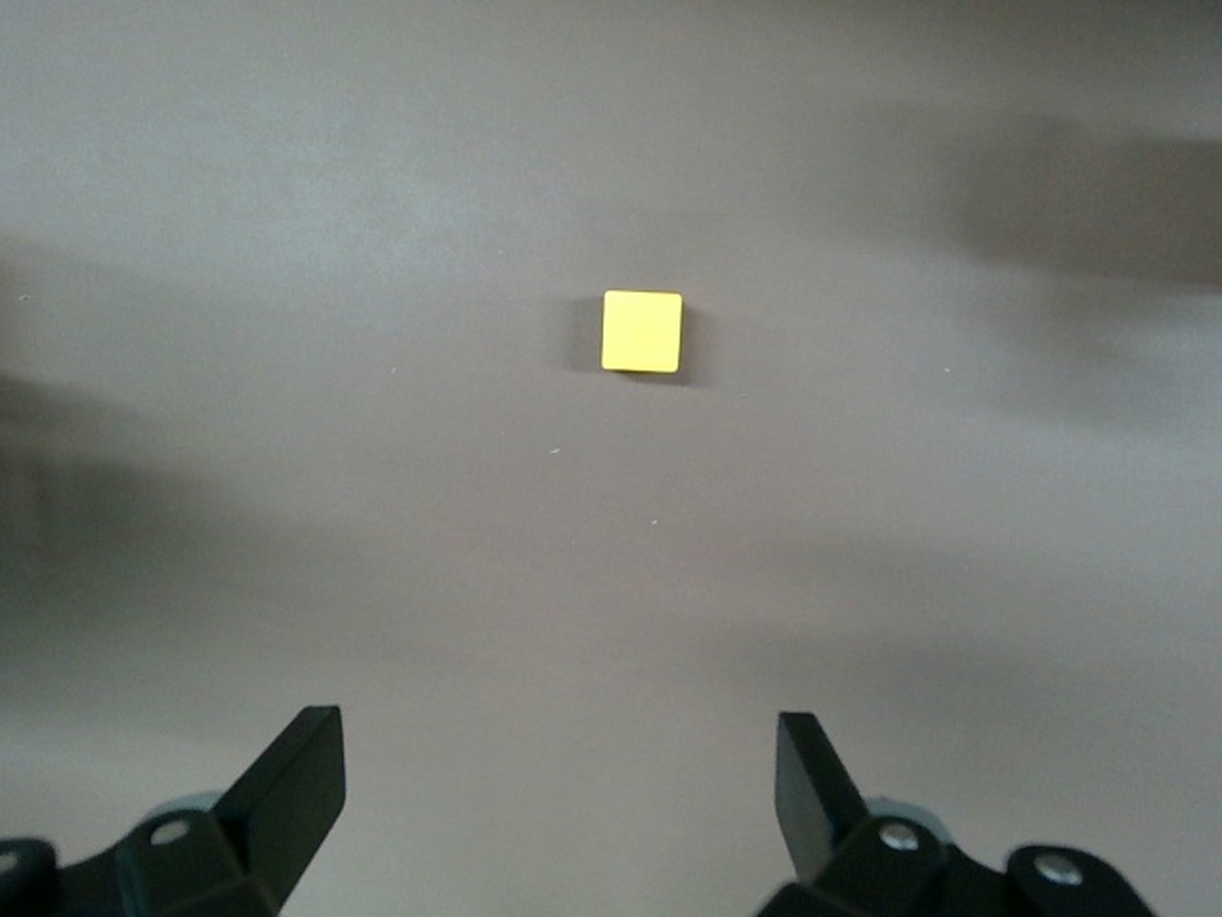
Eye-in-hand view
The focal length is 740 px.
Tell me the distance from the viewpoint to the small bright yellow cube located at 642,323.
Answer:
47.5 centimeters from the camera.
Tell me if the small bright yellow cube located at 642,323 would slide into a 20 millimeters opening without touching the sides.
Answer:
No.
